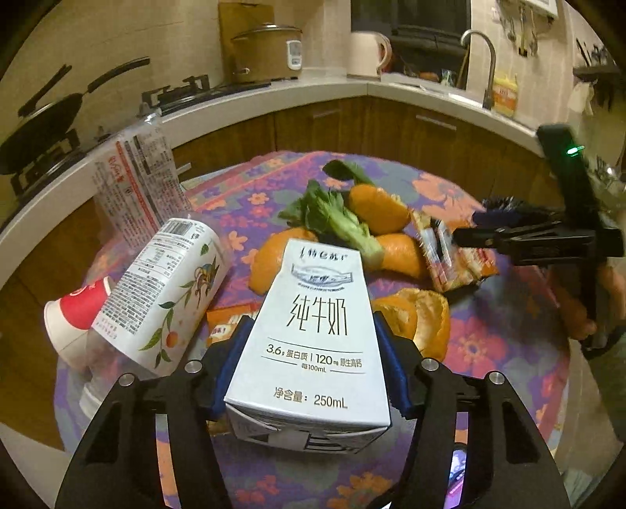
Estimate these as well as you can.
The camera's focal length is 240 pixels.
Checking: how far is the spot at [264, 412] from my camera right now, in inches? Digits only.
2.5
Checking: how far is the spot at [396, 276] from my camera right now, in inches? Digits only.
8.0
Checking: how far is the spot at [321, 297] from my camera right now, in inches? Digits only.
4.9
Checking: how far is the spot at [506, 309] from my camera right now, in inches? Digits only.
6.7
